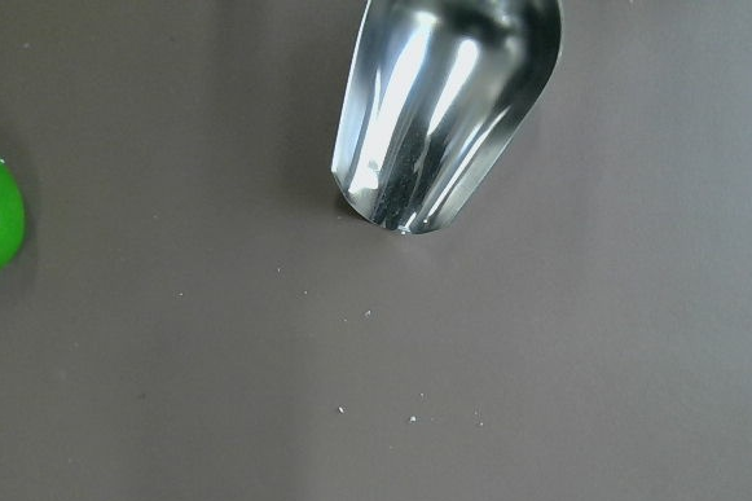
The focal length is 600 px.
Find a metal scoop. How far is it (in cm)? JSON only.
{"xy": [443, 105], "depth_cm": 30.6}
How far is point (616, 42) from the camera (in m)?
0.33
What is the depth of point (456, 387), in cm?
32.8
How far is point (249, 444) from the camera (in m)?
0.32
